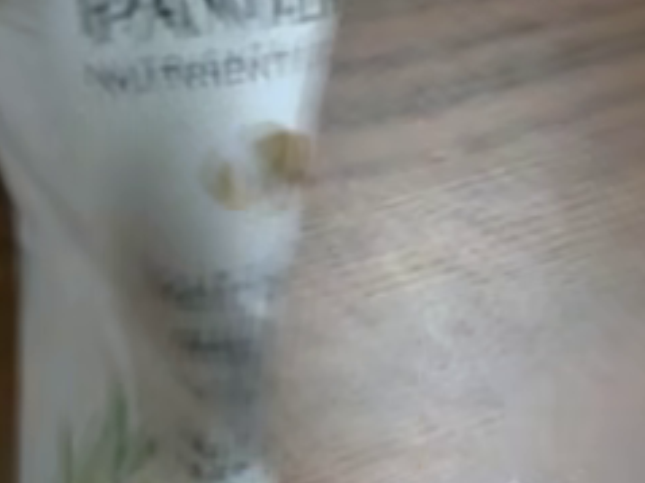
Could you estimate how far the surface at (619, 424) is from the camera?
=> Looks like 0.229 m.
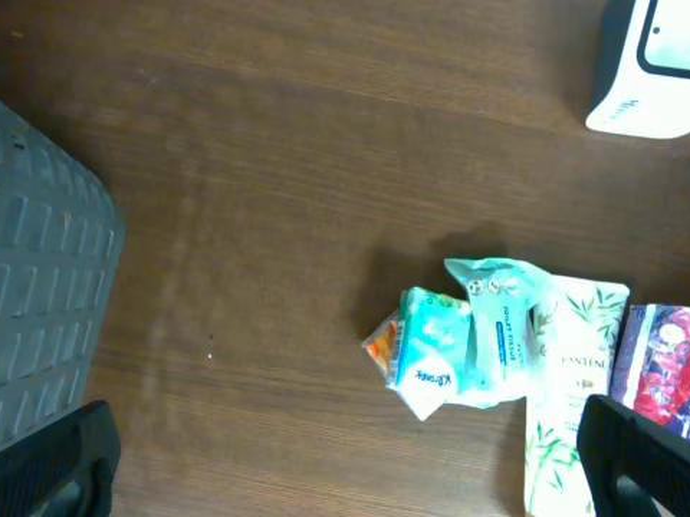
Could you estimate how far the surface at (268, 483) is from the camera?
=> Looks like 0.377 m.
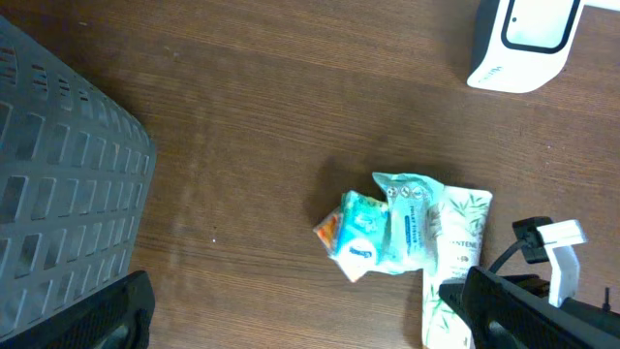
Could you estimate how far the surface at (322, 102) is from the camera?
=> Looks like 0.401 m.
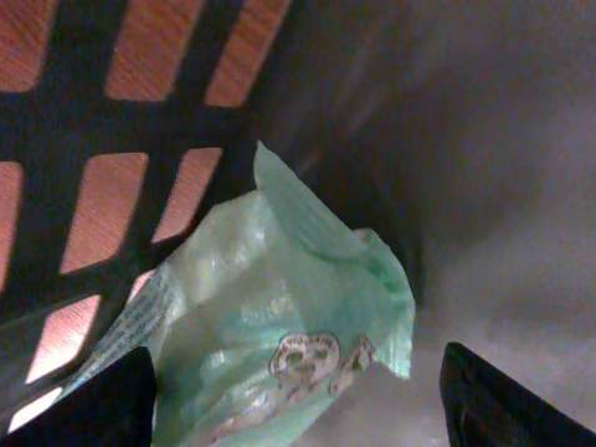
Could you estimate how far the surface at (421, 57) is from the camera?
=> Looks like 0.088 m.
